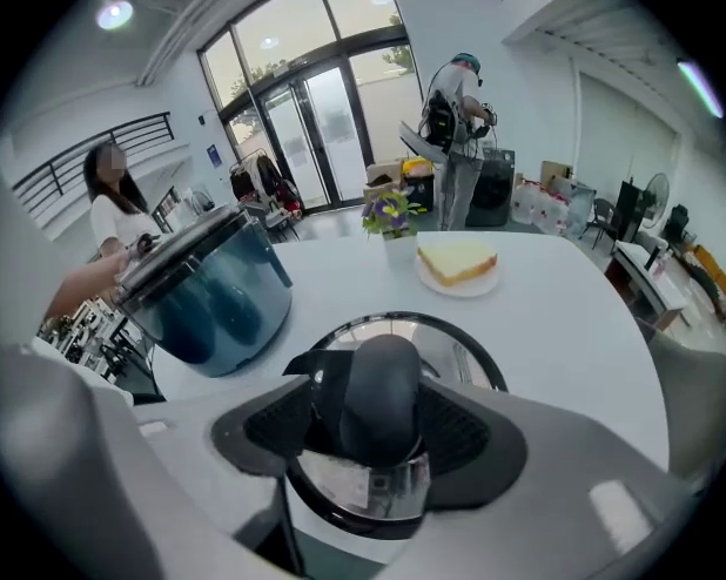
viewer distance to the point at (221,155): 2.49 m
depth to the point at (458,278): 0.28 m
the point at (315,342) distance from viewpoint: 0.27 m
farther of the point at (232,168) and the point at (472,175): the point at (232,168)
